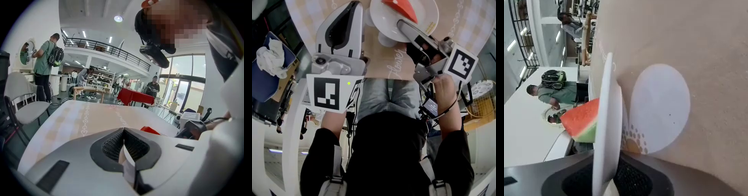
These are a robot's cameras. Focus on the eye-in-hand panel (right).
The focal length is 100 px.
**Question:** Report the point-to-point distance between the green rind @ (586, 135) and pixel (628, 27). Round it. Spell it out.
**Answer:** Thirteen centimetres

**Question:** If you measured from the camera, how much farther would pixel (545, 152) be than pixel (628, 27)? Round it. Spell it out.
**Answer:** One hundred forty-five centimetres

**Question:** Say whether the green rind @ (586, 135) sits closer to the lens than pixel (541, 121) does. True or false?
**Answer:** True

**Question:** Give the range difference of pixel (580, 122) relative to pixel (669, 147). Round it. Spell it out.
**Answer:** Five centimetres

**Question:** How far is pixel (531, 130) from me, looking through this camera? Round it. Spell it out.
**Answer:** One hundred sixty-seven centimetres

**Question:** Can you estimate how far pixel (545, 152) is from pixel (531, 130)? Round it. Spell it out.
**Answer:** Sixty-one centimetres

**Question:** From the camera, how far is pixel (538, 115)? Round it. Spell it out.
**Answer:** One hundred ninety-two centimetres

**Question:** Distance between pixel (580, 122) and pixel (669, 147) please
Round it. Spell it out.
**Answer:** Ten centimetres

